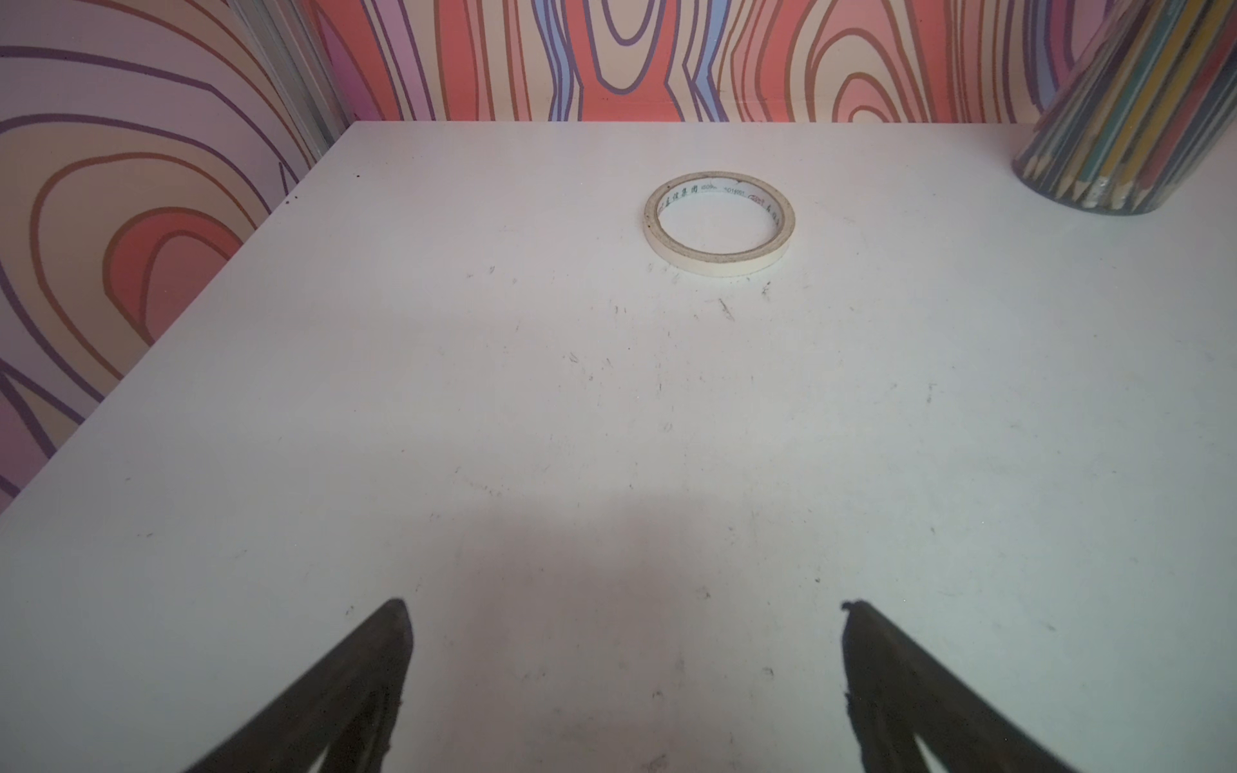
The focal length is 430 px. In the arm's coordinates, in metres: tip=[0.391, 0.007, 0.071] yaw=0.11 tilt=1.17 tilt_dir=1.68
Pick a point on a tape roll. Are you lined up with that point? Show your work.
Tape roll: at (715, 264)
Where the gripper would land if lowered straight down: (622, 671)
Error right in the image ≈ 0.053 m
Error up in the image ≈ 0.180 m
Image right, in the arm's axes = (cos(yaw), sin(yaw)) = (cos(0.11), sin(0.11)) = (0.994, 0.110)
Image up, in the arm's axes = (-sin(yaw), cos(yaw)) = (-0.110, 0.994)
Move = error right × image right + error up × image up = 0.053 × (0.994, 0.110) + 0.180 × (-0.110, 0.994) = (0.033, 0.185) m
Target = tip + move = (0.391, 0.007) + (0.033, 0.185) = (0.424, 0.192) m
Length of the move = √(0.033² + 0.185²) = 0.188 m
Lined up (within 0.02 m)? 0.188 ≥ 0.02, so no
